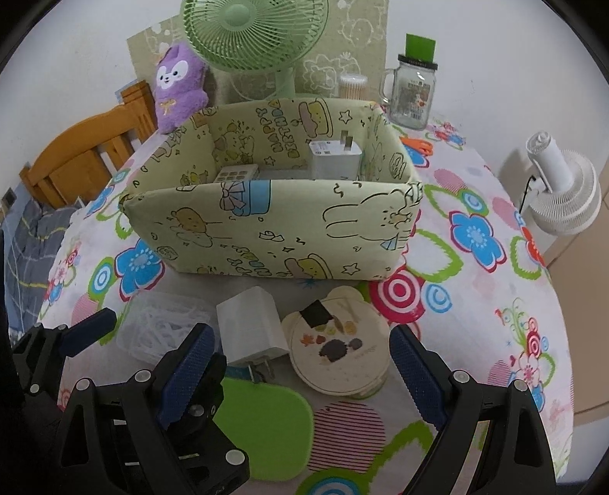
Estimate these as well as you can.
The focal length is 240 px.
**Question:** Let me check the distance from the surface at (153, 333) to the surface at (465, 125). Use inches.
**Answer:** That's roughly 29.9 inches.

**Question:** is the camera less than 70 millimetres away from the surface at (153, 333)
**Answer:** no

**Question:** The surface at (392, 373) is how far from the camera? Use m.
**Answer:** The camera is 0.148 metres from the surface at (392, 373).

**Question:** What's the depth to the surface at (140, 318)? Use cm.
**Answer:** It's roughly 17.9 centimetres from the lens.

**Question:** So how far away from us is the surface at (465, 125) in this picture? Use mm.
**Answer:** Its depth is about 472 millimetres.

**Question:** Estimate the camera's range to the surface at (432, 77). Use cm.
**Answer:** Around 29.1 centimetres.

